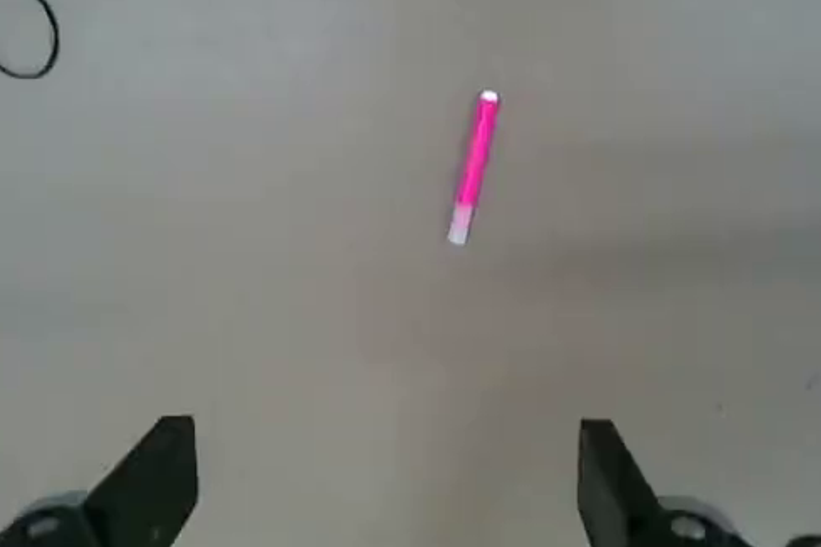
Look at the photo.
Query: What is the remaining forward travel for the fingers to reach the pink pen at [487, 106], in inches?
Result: The pink pen at [487, 106] is 16.0 inches ahead.
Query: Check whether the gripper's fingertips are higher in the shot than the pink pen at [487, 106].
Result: No.
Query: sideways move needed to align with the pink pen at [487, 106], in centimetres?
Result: Around 5.3 centimetres right.
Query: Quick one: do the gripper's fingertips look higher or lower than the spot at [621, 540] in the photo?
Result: In the photo, the gripper's fingertips appear higher than the spot at [621, 540].
